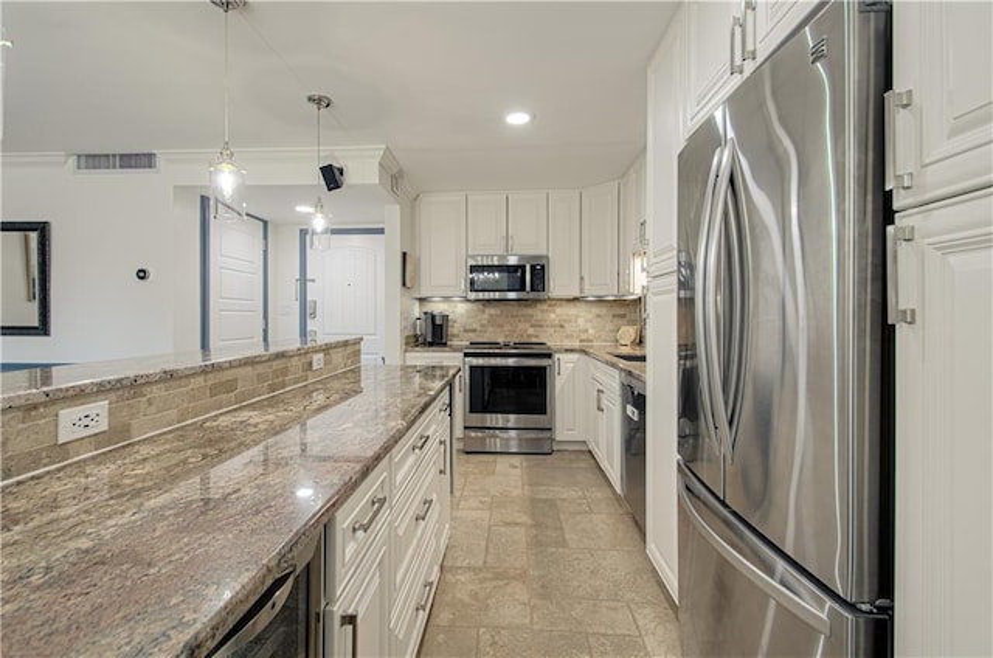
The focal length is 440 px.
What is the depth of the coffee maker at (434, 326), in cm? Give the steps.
Edge pixels: (435, 311), (435, 345)
Physical size ≈ 33.2 cm
Size in pixels = 345 − 311 = 34 px
Distance from the camera = focal length × physical size ÷ size in pixels = 440 × 33.2 ÷ 34 = 429.6 cm
